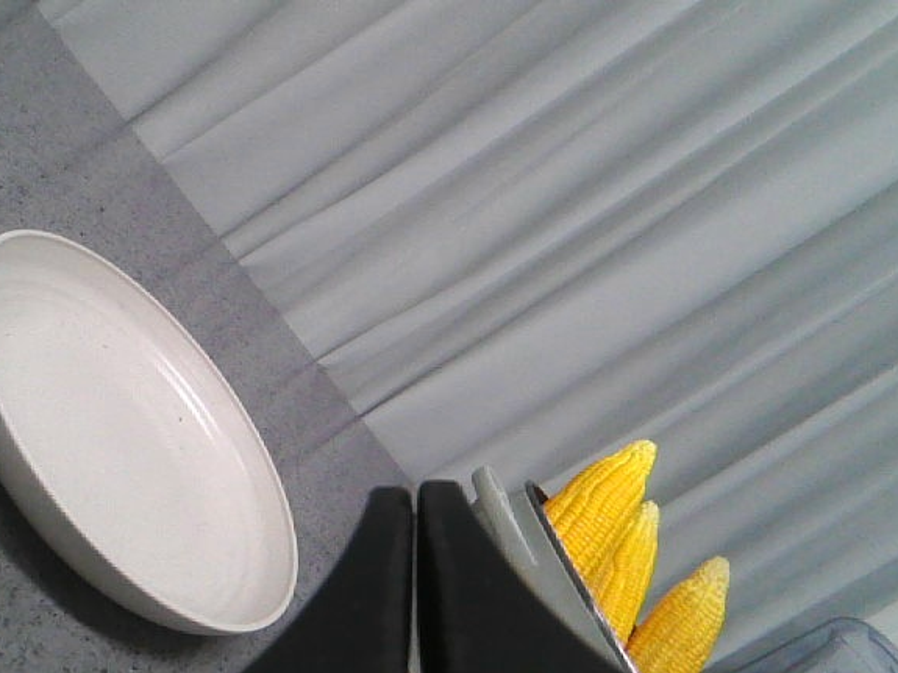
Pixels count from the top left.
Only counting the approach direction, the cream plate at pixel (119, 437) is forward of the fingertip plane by 0.203 m.
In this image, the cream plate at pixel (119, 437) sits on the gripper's left.
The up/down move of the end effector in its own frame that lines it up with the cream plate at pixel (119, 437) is 0.091 m down.
